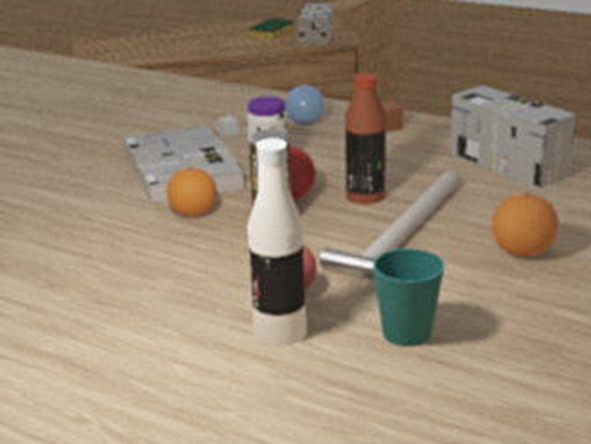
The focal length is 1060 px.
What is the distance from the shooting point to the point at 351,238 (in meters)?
1.43

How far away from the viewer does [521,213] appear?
4.358ft

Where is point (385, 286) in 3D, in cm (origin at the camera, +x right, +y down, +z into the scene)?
(9.7, 7.0, 115.3)

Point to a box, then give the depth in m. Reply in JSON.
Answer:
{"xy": [512, 135], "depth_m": 1.568}

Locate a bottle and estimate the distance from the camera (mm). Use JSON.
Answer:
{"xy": [277, 254], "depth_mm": 1143}

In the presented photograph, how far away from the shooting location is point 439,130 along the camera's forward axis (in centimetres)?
178.4

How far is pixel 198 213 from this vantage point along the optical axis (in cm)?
149.3

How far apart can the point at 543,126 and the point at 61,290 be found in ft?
2.31

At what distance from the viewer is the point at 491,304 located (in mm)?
1263

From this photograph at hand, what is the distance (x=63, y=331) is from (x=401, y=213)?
51.5 cm

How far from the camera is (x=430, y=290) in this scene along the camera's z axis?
114.9 centimetres

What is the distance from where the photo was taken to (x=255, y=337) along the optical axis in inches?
47.58

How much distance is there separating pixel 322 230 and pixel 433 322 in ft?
1.01

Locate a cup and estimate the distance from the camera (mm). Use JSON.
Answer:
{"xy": [408, 299], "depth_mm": 1148}

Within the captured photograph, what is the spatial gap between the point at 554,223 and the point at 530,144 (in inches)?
9.38

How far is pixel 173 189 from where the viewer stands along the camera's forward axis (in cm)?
148.2

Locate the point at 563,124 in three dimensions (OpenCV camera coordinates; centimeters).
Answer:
(38.0, -13.7, 153.9)
